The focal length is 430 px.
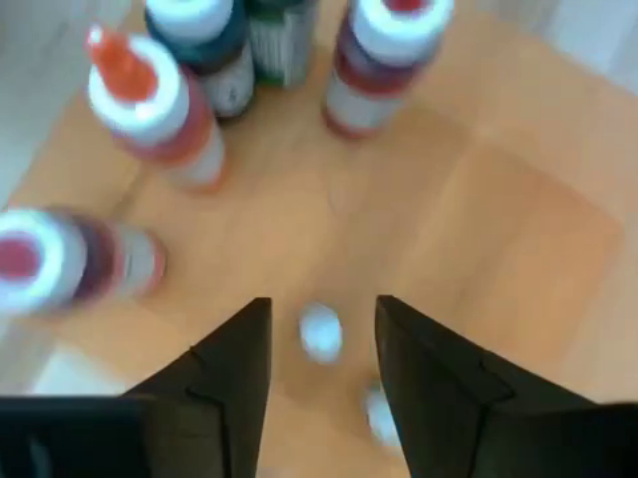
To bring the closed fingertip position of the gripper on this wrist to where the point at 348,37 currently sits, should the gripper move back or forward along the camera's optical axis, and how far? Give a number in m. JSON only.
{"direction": "forward", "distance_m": 0.031}

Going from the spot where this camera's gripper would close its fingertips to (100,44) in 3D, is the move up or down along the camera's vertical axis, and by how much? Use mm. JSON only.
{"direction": "up", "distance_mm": 68}

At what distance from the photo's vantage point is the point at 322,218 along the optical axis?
218 mm

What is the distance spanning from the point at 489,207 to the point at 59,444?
22.3 centimetres

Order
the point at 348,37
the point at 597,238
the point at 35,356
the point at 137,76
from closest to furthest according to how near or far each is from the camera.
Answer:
the point at 137,76 → the point at 348,37 → the point at 35,356 → the point at 597,238

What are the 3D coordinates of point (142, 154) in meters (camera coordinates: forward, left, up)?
(0.138, 0.058, 0.028)

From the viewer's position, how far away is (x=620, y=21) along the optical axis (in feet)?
0.783

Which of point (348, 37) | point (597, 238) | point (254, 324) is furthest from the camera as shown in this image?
point (597, 238)

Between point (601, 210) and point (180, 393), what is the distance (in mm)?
239

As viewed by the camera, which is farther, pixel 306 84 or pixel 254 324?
pixel 306 84

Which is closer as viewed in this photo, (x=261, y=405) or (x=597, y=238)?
(x=261, y=405)

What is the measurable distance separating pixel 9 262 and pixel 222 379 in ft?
0.257

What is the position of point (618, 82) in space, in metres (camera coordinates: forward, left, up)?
(0.236, -0.156, 0.082)

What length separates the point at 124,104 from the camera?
0.383 ft

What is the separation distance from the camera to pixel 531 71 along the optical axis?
233 mm

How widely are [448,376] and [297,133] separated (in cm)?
17.3

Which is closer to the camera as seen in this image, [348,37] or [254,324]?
[254,324]

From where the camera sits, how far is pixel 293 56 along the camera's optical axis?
193 millimetres

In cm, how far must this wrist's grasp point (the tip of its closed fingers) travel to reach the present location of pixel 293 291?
10.6

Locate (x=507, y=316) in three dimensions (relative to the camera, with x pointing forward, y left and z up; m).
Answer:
(0.222, -0.094, -0.039)

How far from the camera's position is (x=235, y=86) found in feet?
0.575

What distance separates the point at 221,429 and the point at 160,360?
166 mm

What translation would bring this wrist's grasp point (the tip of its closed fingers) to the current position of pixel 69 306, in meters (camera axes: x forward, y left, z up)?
(0.019, 0.080, -0.001)

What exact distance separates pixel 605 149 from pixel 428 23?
0.517 ft

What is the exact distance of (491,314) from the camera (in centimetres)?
22.2

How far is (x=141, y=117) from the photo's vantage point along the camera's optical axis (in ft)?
0.392

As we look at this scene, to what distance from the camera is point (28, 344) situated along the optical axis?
20.3cm
